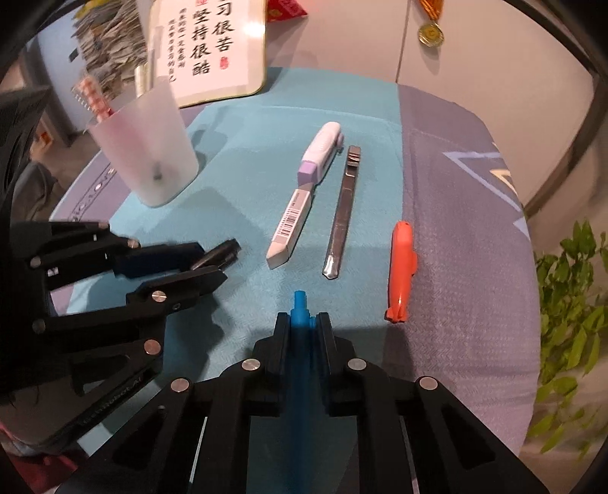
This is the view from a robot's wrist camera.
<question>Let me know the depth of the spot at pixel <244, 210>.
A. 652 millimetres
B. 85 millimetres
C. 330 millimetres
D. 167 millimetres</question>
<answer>D.</answer>
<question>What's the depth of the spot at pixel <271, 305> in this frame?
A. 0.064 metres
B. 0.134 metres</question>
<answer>B.</answer>
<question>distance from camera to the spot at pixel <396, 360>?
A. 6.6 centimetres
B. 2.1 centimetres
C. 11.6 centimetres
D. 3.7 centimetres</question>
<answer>C.</answer>
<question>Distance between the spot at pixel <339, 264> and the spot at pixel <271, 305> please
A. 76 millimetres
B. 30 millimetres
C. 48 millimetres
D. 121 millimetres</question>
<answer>C.</answer>
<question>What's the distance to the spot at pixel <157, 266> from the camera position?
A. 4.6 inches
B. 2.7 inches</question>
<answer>A.</answer>
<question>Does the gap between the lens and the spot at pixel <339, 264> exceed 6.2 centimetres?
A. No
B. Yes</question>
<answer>B.</answer>
